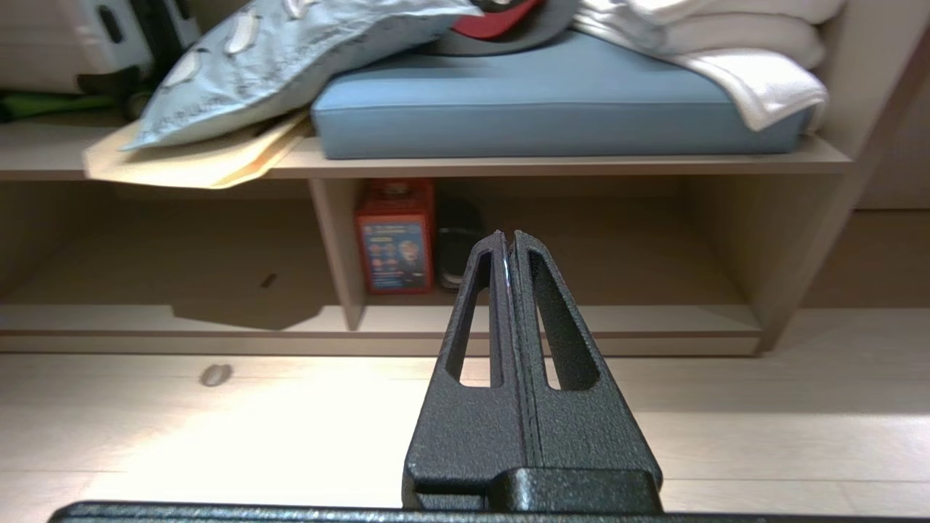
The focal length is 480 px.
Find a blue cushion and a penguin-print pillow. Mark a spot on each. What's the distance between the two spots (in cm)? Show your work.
Blue cushion: pixel (572, 99), depth ≈ 66.2 cm
Penguin-print pillow: pixel (256, 70), depth ≈ 71.1 cm
Difference across the image ≈ 46.9 cm
Depth difference = 71.1 − 66.2 = 4.9 cm
Straight-line distance = √(difference across the image² + depth difference²) = √(46.9² + 4.9²) = 47.2 cm
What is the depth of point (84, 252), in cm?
112.8
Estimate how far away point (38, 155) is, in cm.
74.7
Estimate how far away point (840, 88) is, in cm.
69.7
